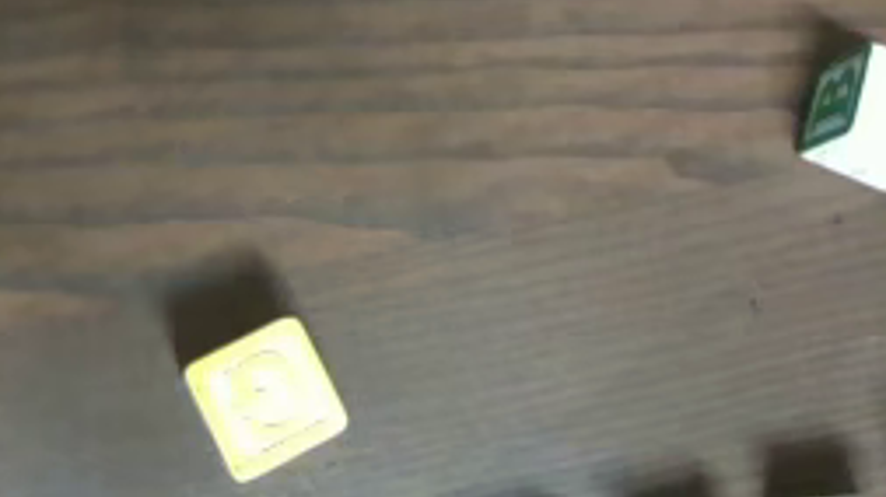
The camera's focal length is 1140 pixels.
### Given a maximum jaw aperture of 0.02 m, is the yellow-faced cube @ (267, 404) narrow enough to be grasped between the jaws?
nope

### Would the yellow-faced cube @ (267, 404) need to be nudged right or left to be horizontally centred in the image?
right

